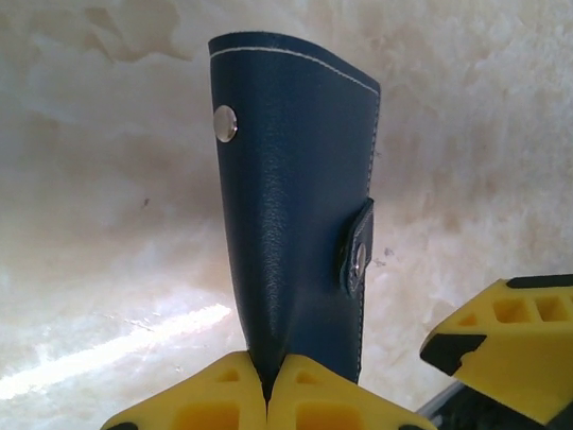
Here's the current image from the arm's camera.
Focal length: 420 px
[INFO] more distant of the spot at pixel (562, 330) / the spot at pixel (243, 367): The spot at pixel (562, 330).
[INFO] lens-to-spot at pixel (569, 394) distance: 149 millimetres.
[INFO] the spot at pixel (535, 319) depth (from camera): 139 millimetres.
[INFO] the spot at pixel (316, 221) z distance from camera: 96 millimetres.
[INFO] straight-line distance the spot at pixel (220, 143) to the spot at pixel (569, 394): 152 millimetres.
[INFO] camera depth of the spot at pixel (177, 115): 186 millimetres.
[INFO] direct distance the spot at pixel (177, 115)–the spot at pixel (562, 330): 167 millimetres.
